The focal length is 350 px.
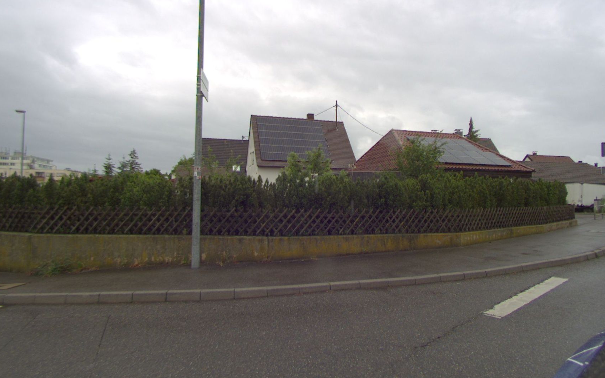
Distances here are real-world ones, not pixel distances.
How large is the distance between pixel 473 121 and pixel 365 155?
27688 millimetres

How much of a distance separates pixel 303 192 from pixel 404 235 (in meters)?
2.69

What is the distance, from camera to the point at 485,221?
9.80m

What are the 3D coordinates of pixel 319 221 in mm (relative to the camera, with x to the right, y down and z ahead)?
(394, 712, 8253)

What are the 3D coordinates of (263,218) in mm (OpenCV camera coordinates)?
(-872, 617, 7822)

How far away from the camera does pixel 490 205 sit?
10.4m

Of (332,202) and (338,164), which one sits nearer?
(332,202)

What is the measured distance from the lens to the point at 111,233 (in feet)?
24.3

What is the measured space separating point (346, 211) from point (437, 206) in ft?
8.02

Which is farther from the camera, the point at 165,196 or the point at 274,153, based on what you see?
the point at 274,153

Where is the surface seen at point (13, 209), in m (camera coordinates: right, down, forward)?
(-6.29, 0.42, 7.55)

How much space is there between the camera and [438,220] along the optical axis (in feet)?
30.6

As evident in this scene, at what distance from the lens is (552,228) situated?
481 inches

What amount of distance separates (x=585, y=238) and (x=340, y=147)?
2392cm

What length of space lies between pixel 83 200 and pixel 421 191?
779 cm

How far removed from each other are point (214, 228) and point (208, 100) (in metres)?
2.67

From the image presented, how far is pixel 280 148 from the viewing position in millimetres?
31121

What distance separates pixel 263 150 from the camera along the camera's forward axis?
3058cm

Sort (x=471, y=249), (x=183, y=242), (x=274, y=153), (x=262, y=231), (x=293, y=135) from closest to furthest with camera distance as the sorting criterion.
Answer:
(x=183, y=242)
(x=262, y=231)
(x=471, y=249)
(x=274, y=153)
(x=293, y=135)

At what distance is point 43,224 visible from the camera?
24.4 ft

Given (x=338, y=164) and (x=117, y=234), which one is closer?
(x=117, y=234)

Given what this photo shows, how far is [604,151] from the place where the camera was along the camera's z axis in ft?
74.4

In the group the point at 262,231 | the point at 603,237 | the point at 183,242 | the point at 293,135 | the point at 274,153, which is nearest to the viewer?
the point at 183,242
